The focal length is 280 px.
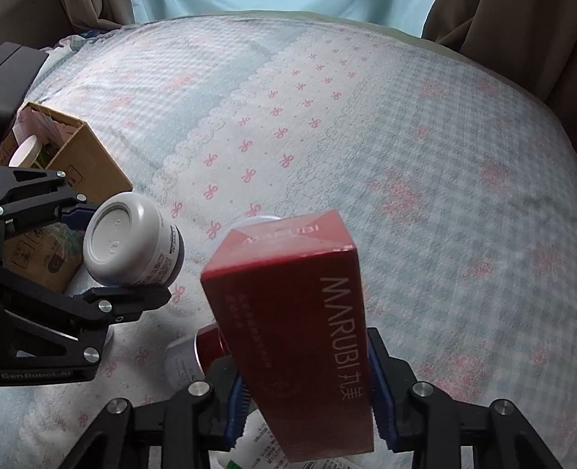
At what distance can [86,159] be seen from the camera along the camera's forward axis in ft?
0.63

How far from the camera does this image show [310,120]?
276 millimetres

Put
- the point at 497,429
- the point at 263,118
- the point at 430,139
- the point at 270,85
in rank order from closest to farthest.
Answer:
the point at 497,429 < the point at 430,139 < the point at 263,118 < the point at 270,85

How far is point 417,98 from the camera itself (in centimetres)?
28.8

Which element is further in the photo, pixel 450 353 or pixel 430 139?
pixel 430 139

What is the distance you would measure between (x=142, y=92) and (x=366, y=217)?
0.38 m

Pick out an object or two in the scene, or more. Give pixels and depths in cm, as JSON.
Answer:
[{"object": "red MARUBI box", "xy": [303, 326], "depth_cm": 7.1}]

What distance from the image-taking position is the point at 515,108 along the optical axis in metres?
0.28

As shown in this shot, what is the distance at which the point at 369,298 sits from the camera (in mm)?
183

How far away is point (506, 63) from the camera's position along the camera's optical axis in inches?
13.82

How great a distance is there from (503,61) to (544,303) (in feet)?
1.59

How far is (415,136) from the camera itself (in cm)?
25.5

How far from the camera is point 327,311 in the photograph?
70 mm

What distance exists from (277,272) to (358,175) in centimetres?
19.0

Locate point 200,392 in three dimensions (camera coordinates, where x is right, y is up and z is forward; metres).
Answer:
(-0.027, -0.045, 0.071)

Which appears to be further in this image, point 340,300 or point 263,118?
point 263,118

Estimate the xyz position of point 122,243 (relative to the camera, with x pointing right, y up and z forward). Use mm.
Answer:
(-79, -2, 118)

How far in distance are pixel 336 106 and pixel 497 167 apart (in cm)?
18.4
